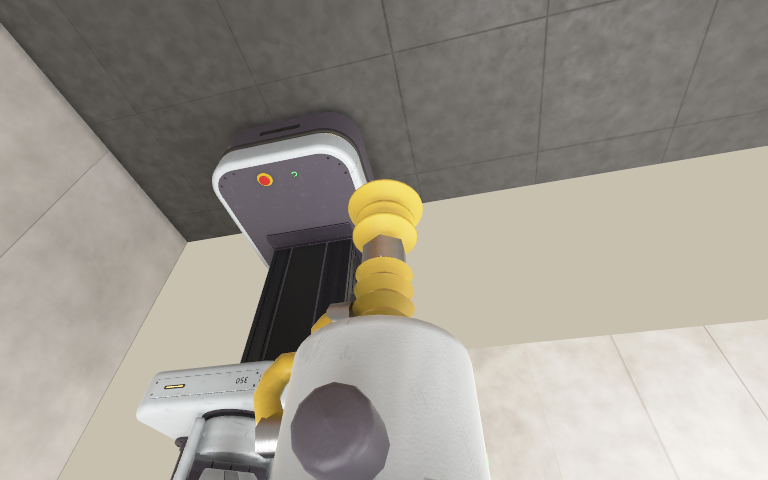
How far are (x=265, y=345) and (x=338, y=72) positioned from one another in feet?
2.836

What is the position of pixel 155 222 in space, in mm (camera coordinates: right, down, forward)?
(-955, -73, 1552)

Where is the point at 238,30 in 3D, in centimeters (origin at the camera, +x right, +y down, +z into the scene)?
(-42.8, -61.6, 109.1)

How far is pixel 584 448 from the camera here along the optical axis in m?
1.871

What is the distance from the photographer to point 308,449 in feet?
0.153

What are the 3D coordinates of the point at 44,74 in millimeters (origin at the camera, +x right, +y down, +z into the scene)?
(-1087, -530, 1189)

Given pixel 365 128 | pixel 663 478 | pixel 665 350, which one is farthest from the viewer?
pixel 665 350

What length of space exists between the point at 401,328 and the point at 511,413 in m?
2.313

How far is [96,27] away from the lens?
3.579ft

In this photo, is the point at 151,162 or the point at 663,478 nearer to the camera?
the point at 151,162

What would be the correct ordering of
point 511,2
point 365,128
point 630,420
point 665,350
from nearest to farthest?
point 511,2, point 365,128, point 630,420, point 665,350

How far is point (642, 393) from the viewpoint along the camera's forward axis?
198.4 cm

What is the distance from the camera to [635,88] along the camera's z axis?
47.04 inches

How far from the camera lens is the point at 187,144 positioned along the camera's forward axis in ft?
4.466

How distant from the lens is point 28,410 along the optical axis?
39.73 inches

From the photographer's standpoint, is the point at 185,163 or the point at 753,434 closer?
the point at 185,163

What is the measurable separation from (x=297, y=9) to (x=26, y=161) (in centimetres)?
91.5

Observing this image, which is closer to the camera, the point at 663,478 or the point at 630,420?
the point at 663,478

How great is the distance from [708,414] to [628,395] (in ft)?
1.115

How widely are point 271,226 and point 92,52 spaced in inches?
29.35

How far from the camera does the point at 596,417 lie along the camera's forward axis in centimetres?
195.4

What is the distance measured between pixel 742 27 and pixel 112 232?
6.938ft

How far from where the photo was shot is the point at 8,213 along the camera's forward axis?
3.387 feet
